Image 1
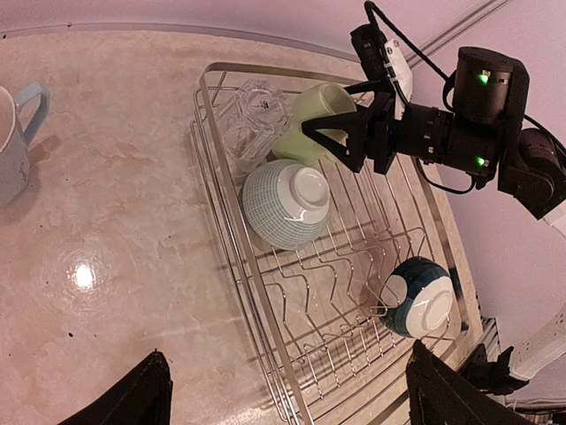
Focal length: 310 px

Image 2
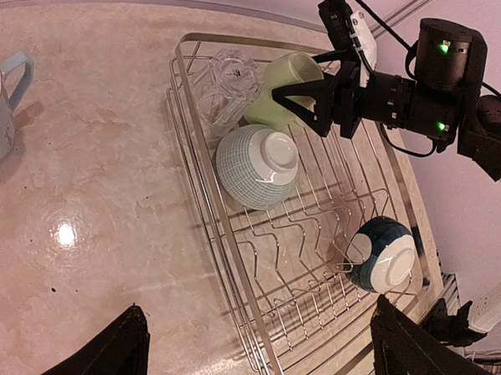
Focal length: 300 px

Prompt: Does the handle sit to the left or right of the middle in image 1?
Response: left

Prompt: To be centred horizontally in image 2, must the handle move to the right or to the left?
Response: right

